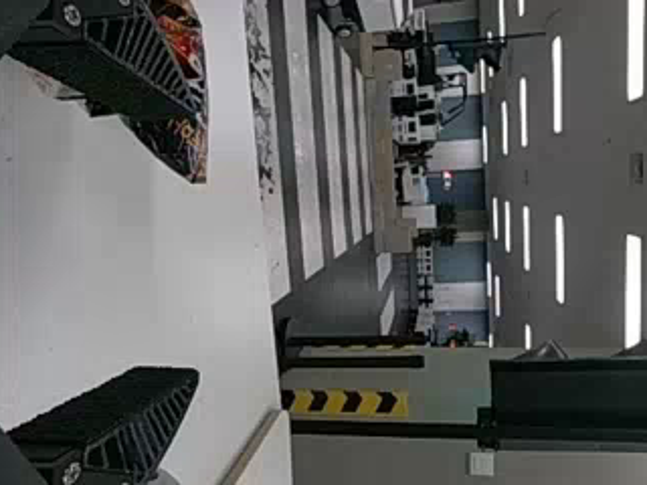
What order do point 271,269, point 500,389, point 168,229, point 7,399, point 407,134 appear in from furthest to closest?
point 407,134 > point 271,269 > point 500,389 > point 168,229 > point 7,399

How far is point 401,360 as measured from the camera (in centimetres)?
226.9

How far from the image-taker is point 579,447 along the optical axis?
1.454 meters

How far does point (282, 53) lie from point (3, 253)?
2.990m

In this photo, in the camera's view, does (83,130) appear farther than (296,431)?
No

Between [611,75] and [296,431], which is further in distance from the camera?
[611,75]

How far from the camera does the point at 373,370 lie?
2697mm

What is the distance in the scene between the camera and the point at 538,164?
7.018 meters

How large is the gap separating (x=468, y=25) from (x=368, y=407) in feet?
38.177

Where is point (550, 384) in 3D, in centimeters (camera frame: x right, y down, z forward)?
(79.3, 49.9, 146.9)

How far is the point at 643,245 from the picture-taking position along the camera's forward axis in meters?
3.431

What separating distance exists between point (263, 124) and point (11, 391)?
2.499m

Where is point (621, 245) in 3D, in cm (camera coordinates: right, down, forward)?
(279.4, 2.9, 388.5)

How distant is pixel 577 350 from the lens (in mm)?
2745

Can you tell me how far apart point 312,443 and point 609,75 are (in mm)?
4254

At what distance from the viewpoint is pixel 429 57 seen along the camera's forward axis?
29.874 feet

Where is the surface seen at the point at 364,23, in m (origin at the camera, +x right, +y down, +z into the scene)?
(0.418, -2.204, 4.359)

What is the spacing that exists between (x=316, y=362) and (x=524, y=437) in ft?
4.023

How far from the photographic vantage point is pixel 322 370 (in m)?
2.647

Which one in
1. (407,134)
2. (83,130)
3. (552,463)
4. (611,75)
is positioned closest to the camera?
(83,130)

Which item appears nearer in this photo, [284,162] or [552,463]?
[552,463]

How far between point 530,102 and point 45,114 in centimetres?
833.2

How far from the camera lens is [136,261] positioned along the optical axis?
1.300ft
